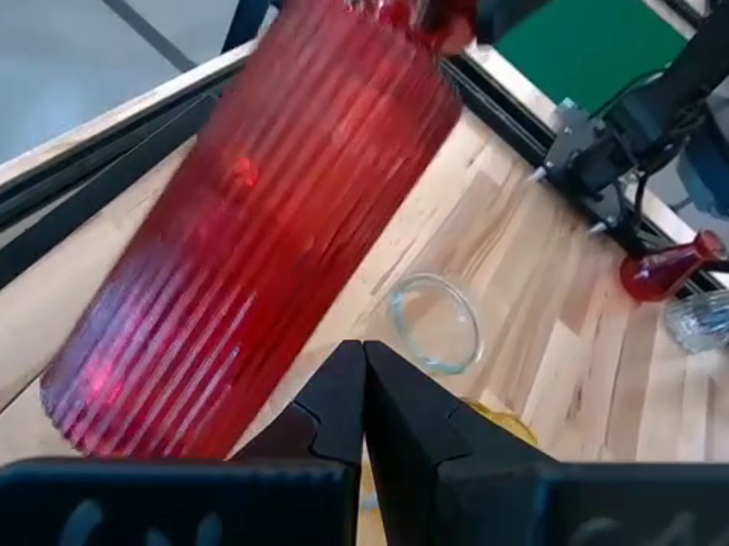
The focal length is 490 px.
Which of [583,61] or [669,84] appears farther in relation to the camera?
[583,61]

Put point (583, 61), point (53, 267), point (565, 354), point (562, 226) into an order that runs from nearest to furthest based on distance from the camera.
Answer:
point (53, 267), point (565, 354), point (562, 226), point (583, 61)

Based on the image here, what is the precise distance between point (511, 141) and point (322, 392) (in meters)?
0.66

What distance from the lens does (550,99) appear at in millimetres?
793

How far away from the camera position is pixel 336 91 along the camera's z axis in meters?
0.11

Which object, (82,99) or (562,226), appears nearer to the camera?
(562,226)

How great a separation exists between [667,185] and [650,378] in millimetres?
2115

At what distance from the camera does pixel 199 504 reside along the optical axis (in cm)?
3.4

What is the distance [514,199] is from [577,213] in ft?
0.37

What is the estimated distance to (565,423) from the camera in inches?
19.23

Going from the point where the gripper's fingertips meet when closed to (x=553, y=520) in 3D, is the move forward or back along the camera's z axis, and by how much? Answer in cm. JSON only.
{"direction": "back", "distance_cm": 7.2}

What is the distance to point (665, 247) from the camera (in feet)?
2.20

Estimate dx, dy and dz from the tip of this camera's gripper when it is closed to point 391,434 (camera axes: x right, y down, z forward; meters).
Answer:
(0.004, 0.005, -0.032)

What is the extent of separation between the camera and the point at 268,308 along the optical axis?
0.384ft

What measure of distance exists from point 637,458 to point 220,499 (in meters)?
0.58

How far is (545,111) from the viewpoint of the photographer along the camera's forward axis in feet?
2.48

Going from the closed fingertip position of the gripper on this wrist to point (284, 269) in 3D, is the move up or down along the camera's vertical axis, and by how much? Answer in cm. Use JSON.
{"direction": "up", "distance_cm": 2.1}

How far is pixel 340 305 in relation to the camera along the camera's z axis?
42.5 cm

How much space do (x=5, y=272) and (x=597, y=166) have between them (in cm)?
66.4

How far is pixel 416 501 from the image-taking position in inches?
2.64

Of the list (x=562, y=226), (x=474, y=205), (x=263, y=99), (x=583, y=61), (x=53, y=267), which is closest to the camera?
(x=263, y=99)

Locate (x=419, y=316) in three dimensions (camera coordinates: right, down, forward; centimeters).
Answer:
(5.0, 4.0, 46.1)

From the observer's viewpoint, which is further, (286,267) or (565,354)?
(565,354)

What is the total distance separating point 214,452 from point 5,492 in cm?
9.6

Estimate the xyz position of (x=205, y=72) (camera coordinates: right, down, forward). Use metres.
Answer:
(-0.152, -0.192, 0.458)

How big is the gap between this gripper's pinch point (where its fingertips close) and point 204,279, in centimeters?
4.3

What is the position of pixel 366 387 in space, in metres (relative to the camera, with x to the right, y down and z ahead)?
(0.000, 0.019, 0.084)
